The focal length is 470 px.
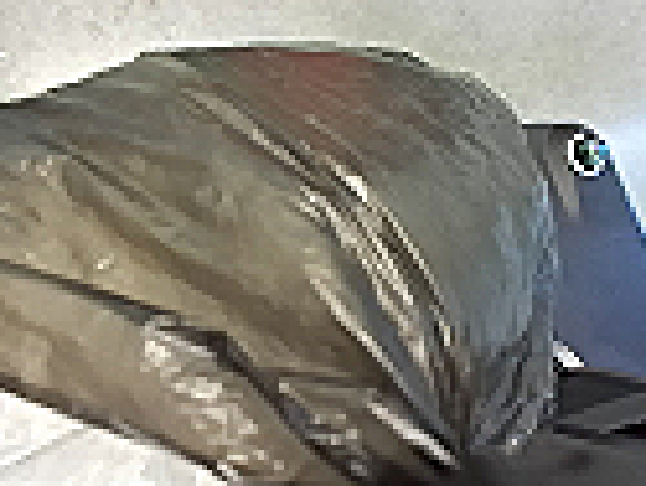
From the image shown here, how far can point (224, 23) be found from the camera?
0.803 metres

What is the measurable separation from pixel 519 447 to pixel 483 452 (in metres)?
0.022

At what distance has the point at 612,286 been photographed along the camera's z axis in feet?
1.813

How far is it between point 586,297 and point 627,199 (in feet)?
0.502

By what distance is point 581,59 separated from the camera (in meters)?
1.047

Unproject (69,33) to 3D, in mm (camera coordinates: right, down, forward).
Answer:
(-393, -326, 730)

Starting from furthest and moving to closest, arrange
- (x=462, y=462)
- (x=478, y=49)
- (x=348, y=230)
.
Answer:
(x=478, y=49) > (x=348, y=230) > (x=462, y=462)

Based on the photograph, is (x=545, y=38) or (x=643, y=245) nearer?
(x=643, y=245)

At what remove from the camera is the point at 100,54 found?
2.419ft

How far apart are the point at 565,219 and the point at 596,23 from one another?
2.585 ft

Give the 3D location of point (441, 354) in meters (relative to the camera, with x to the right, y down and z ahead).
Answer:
(0.032, 0.030, 0.126)

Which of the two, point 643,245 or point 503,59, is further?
point 503,59

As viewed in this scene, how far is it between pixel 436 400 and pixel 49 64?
31.73 inches

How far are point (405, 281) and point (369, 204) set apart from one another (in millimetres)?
26

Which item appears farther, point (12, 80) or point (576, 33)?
point (576, 33)

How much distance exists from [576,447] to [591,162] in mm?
540

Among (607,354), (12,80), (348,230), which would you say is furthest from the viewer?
(12,80)

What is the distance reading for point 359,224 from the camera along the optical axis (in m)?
0.136

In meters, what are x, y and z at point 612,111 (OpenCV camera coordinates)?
(0.650, -0.297, 1.049)

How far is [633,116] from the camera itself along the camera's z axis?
1.066 metres

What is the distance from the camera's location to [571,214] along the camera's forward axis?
564 mm

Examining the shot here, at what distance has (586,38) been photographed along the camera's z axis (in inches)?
41.86

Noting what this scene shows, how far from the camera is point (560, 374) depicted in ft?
1.170
